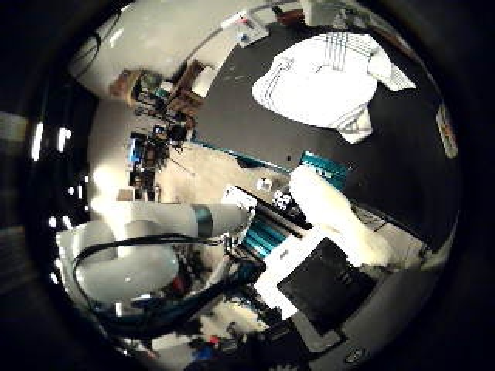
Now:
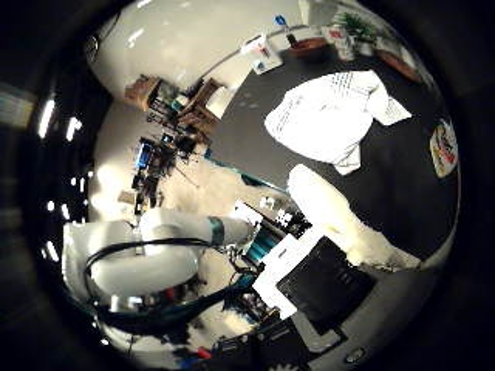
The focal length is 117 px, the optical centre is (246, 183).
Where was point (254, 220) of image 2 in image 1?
[248, 204]
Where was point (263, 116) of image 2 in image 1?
[250, 87]
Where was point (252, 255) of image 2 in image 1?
[250, 244]
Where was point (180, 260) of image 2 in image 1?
[154, 262]
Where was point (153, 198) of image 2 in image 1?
[151, 192]
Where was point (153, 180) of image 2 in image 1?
[150, 173]
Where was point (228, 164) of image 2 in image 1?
[216, 145]
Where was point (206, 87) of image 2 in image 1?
[190, 69]
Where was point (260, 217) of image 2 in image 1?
[254, 200]
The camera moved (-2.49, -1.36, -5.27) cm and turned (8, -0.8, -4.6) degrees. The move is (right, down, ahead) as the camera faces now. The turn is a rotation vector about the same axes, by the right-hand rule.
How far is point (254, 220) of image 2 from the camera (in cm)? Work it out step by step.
Match in image 1: (248, 204)
Lens distortion: small
Corrected for the turn = (248, 204) rotated by (-8, 0.8, 4.6) degrees = (247, 222)
Disparity in x = 247 - 254 = -7 px, too small to triangulate
Depth ≈ 39.7 cm
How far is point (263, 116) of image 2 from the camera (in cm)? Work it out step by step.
Match in image 1: (250, 87)
Lens distortion: too large to triangulate
Depth ≈ 40.9 cm
